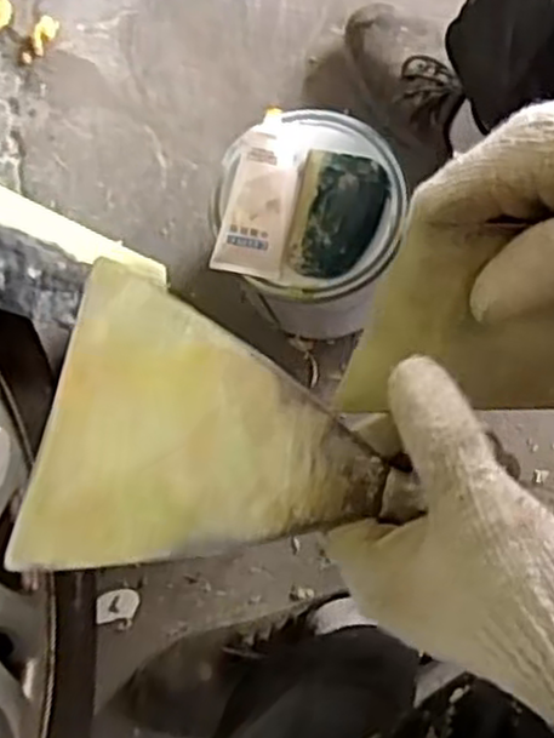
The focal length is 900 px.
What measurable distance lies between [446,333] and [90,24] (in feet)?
2.30

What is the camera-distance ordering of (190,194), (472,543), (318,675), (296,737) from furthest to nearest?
1. (190,194)
2. (318,675)
3. (296,737)
4. (472,543)

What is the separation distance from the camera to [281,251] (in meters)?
0.68

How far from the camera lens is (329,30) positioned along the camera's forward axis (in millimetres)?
862

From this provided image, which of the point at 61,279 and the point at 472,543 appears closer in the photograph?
the point at 472,543

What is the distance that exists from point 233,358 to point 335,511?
0.07 meters

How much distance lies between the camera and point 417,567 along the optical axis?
309mm

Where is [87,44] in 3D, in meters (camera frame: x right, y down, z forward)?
(-0.180, -0.317, 0.901)

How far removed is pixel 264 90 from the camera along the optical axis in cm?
86.5

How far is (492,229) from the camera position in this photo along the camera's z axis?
0.31 m

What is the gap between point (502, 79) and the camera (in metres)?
0.63

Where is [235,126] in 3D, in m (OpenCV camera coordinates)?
(-0.036, -0.232, 0.865)

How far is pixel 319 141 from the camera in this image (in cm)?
69.6

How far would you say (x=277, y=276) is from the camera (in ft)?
2.25

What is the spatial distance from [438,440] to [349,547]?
2.31 inches

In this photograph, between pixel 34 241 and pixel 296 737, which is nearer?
pixel 296 737

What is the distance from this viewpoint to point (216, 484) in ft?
1.09

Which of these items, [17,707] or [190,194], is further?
[190,194]

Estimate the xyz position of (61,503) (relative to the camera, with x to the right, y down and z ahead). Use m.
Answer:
(-0.073, 0.047, 0.324)

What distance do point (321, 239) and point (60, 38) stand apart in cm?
40.2

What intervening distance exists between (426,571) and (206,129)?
0.65 m

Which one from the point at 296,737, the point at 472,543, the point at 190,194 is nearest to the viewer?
the point at 472,543

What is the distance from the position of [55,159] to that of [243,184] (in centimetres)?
28.7
